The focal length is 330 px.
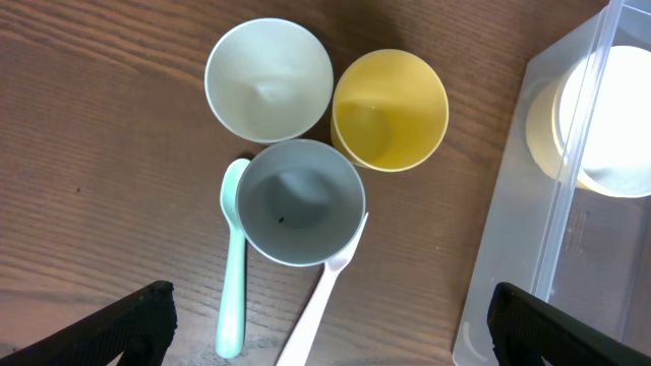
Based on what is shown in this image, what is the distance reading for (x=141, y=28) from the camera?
10.70 inches

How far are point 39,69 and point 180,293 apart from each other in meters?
0.21

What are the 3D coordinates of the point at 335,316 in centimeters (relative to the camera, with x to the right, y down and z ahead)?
(0.6, 11.4, 28.1)

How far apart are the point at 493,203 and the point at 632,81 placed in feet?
0.49

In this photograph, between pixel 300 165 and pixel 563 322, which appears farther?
pixel 300 165

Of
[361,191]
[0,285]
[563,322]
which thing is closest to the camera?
[563,322]

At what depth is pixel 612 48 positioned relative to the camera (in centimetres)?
24.6

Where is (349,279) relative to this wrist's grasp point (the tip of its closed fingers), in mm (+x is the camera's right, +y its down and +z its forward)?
(19, 49, 189)

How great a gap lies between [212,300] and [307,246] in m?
0.10

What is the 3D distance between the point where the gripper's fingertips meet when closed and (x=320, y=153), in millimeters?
129

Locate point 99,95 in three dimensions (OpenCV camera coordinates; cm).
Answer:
(-18.6, -7.1, 26.6)

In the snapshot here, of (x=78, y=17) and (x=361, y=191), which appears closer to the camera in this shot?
(x=361, y=191)

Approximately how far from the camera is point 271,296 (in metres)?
0.28

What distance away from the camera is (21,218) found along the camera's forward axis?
0.837 ft

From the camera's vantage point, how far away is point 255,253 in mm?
275

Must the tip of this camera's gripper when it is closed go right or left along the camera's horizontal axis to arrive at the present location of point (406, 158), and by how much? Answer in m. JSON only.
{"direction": "right", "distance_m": 0.055}

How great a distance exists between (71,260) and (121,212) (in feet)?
0.17

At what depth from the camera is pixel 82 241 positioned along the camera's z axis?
0.26m

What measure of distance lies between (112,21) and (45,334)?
0.836 ft

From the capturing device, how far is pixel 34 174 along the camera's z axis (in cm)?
25.7

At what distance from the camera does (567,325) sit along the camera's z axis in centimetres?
6.6

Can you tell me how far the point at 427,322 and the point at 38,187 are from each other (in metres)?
0.34

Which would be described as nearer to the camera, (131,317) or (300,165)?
(131,317)

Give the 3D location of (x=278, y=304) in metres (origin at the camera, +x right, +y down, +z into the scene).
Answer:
(-0.042, 0.102, 0.276)

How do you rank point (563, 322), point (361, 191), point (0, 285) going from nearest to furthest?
1. point (563, 322)
2. point (361, 191)
3. point (0, 285)

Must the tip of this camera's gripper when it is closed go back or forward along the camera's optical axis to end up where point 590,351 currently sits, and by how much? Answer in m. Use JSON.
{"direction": "back", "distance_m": 0.037}

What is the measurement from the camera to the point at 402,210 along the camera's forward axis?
11.49 inches
